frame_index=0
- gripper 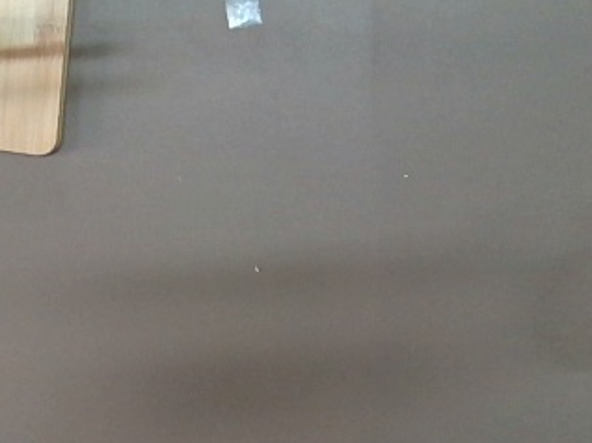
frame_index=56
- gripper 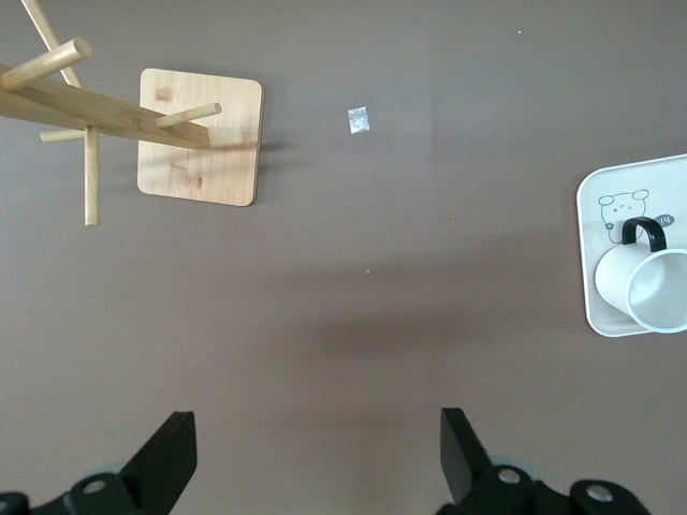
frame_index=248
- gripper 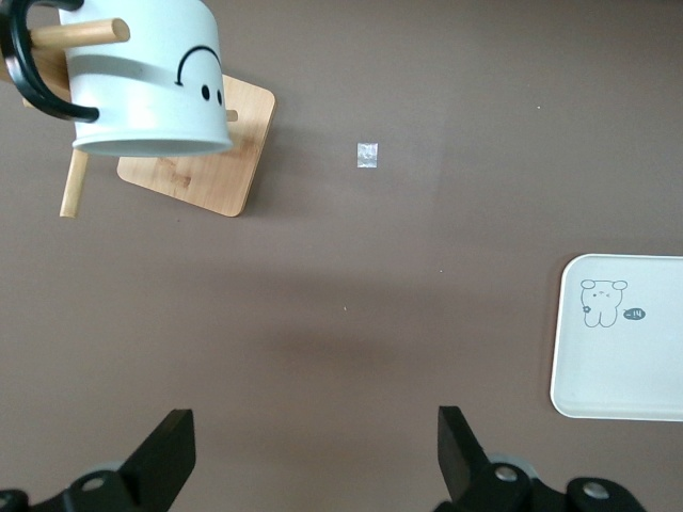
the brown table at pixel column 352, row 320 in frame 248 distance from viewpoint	535 mm
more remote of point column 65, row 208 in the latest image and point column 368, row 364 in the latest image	point column 368, row 364 in the latest image
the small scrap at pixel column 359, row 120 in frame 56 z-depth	526 mm
